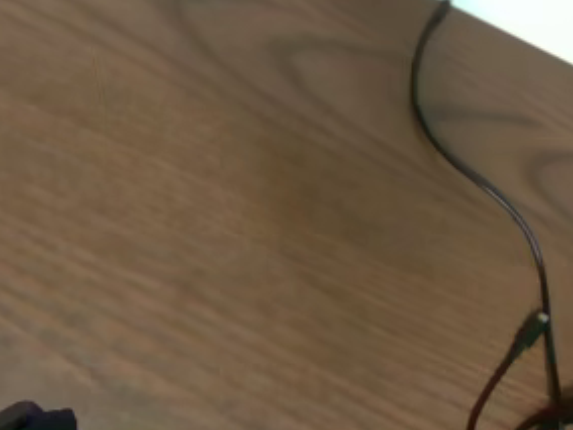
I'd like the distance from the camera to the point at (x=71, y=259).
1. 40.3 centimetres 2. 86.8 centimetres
1. 40.3 centimetres
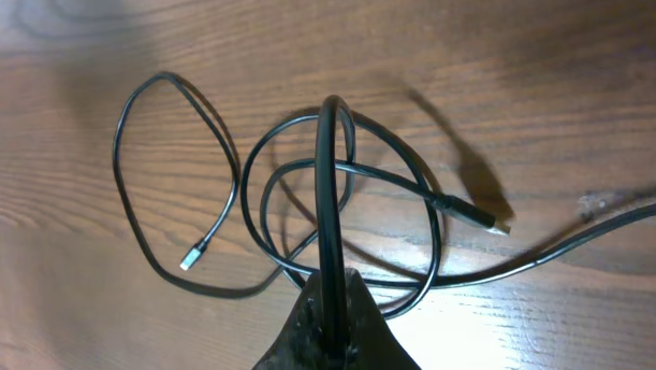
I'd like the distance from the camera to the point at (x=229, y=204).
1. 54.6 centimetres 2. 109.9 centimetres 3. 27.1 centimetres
3. 27.1 centimetres
